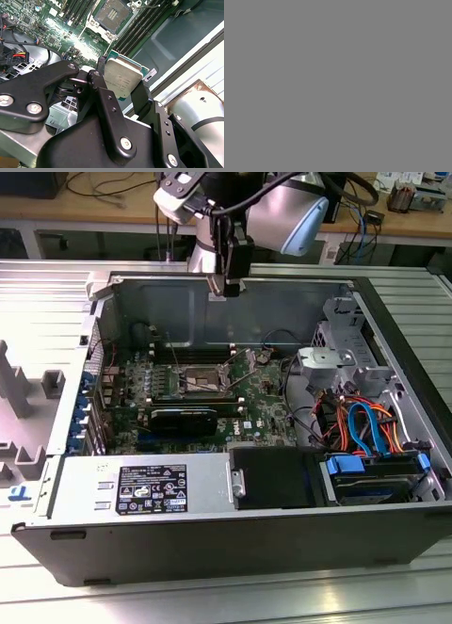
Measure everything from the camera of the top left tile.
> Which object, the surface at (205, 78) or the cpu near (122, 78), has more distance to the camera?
The surface at (205, 78)
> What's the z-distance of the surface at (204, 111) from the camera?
355 millimetres
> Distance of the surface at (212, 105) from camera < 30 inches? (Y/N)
Y
